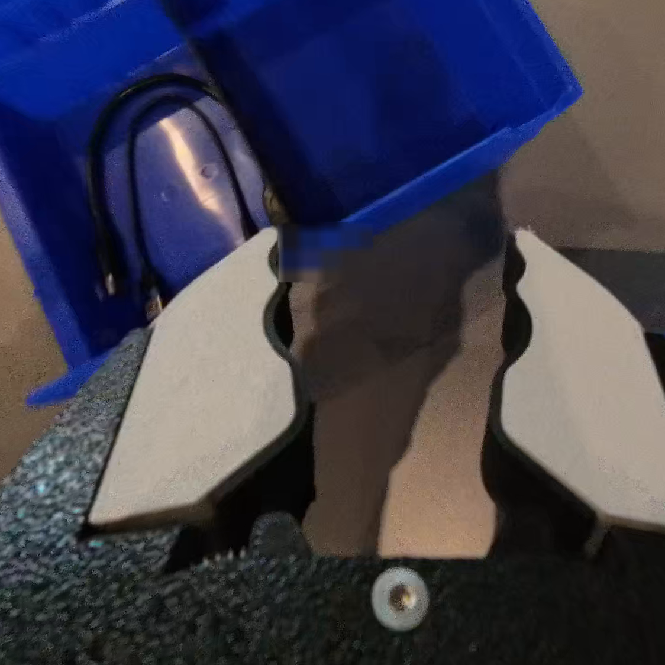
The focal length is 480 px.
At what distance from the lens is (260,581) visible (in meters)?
0.056

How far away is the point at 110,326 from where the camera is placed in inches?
12.29

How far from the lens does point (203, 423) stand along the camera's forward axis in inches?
3.08

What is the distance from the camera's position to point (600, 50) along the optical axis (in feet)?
0.886

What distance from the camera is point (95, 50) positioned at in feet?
0.999

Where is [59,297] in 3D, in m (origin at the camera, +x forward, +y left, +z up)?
(0.291, 0.150, 0.024)

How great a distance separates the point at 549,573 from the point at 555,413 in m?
0.027

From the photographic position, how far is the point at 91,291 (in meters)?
0.312

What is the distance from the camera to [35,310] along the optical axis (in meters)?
0.349

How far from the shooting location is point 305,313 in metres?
0.313

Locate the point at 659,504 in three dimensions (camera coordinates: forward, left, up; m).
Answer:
(0.061, -0.043, -0.022)

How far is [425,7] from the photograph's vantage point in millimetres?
276

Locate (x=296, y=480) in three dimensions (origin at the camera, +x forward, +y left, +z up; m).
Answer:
(0.080, 0.005, -0.022)
